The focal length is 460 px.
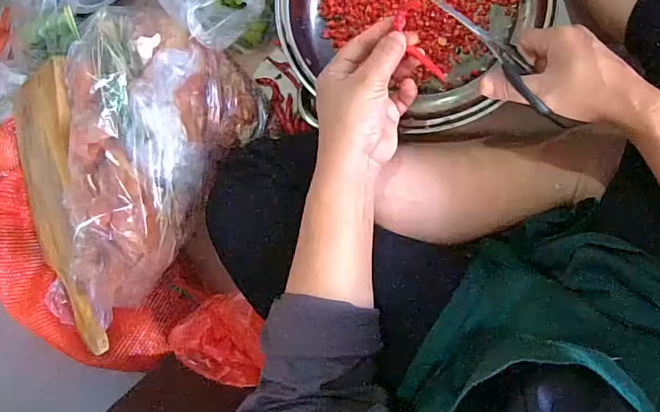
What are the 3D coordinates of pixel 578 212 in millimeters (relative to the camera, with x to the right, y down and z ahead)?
(227, 4, 380)

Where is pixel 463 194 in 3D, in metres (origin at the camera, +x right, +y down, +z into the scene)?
(0.118, -0.011, 0.398)

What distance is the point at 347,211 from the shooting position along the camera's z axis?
0.35m

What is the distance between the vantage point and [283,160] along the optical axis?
0.51 meters

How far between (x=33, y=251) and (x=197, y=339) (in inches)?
10.35

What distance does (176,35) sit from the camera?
0.44m

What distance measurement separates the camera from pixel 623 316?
0.30m

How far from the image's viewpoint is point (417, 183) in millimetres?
395

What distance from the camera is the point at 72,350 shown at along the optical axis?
0.51 metres

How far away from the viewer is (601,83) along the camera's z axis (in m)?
0.27

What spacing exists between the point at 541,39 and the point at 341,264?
23.0cm

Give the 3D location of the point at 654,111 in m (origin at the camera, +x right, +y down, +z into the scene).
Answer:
(0.219, -0.071, 0.255)

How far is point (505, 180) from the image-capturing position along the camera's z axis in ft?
1.30

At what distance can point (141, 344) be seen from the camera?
544 millimetres
